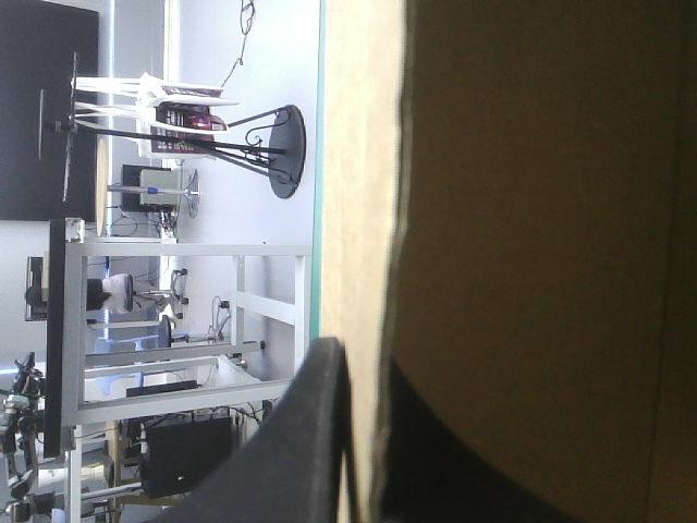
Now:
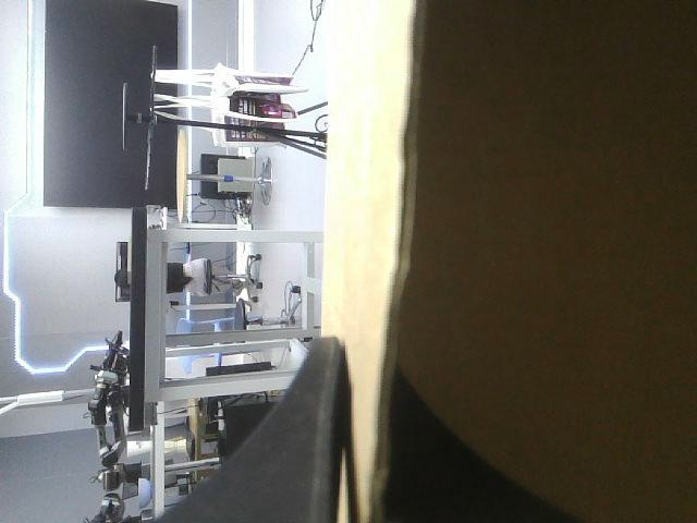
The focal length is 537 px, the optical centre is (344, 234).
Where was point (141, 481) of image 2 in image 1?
[54, 511]
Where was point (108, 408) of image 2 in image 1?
[18, 434]
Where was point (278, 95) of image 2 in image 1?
[207, 107]
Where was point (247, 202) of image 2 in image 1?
[172, 214]
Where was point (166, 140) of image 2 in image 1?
[83, 150]
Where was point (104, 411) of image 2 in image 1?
[13, 438]
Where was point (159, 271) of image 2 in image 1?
[79, 287]
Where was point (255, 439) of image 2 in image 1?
on the gripper
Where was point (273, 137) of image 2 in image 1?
[202, 149]
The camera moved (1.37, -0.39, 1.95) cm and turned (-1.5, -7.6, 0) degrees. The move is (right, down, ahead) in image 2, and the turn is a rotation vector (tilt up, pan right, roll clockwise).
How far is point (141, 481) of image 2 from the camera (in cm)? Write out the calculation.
Match in image 1: (54, 511)
Lens distortion: small
With the camera's turn undone = (54, 511) rotated by (1.5, 7.6, 0) degrees = (143, 478)
Shift in y = 478 - 481 = -3 px, too small to triangulate
Depth by eye ≈ 264.5 cm
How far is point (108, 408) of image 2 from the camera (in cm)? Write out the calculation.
Match in image 1: (18, 434)
Lens distortion: small
With the camera's turn undone = (18, 434) rotated by (1.5, 7.6, 0) degrees = (111, 405)
Shift in x = 111 - 108 = 3 px, too small to triangulate
Depth by eye ≈ 247.2 cm
